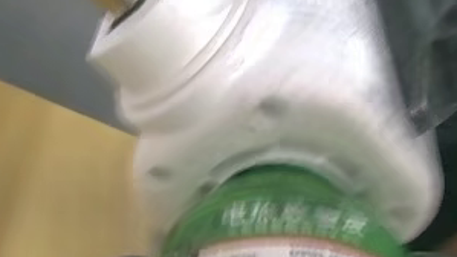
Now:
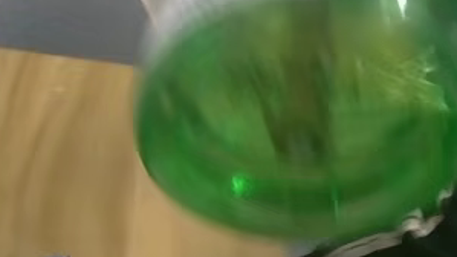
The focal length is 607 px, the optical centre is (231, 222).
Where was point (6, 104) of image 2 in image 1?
out of view
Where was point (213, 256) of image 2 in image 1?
out of view
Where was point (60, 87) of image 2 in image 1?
out of view
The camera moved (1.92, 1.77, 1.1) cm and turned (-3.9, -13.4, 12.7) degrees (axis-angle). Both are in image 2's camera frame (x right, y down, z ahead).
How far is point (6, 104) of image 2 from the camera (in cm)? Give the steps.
In image 1: out of view, so can't triangulate
Depth by eye ≈ 43.7 cm
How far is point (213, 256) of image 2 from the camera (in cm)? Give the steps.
In image 1: out of view, so can't triangulate
Depth by eye ≈ 37.1 cm
